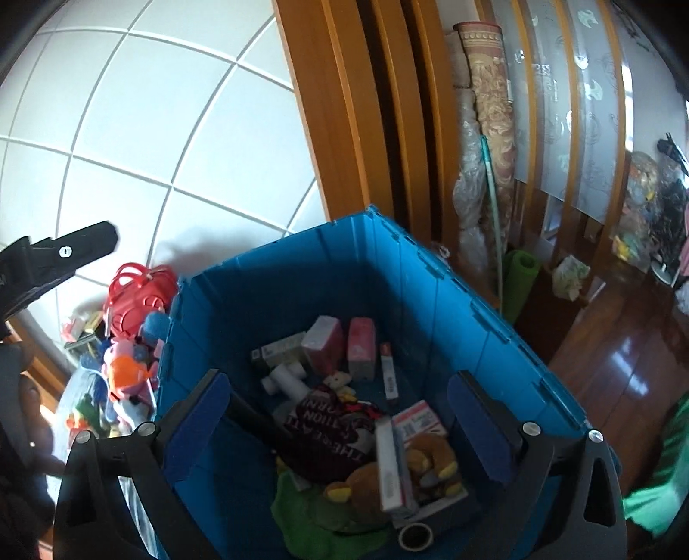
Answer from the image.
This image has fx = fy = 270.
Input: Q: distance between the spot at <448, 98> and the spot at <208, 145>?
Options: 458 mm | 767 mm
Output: 767 mm
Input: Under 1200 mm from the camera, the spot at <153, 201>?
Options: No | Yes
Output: Yes
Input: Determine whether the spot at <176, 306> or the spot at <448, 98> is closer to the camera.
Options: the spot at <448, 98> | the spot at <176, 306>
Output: the spot at <176, 306>
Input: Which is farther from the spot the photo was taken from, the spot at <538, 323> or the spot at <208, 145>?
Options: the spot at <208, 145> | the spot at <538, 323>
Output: the spot at <538, 323>
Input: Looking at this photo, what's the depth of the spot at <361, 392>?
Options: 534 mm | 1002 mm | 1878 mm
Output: 534 mm
